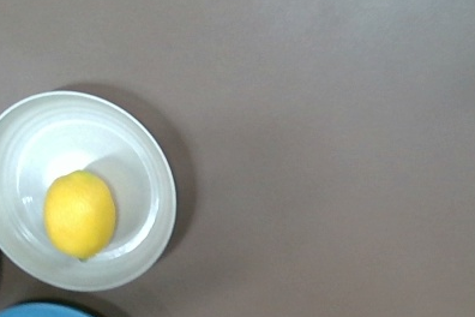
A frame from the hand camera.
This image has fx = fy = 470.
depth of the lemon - 404 mm
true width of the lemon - 63 mm
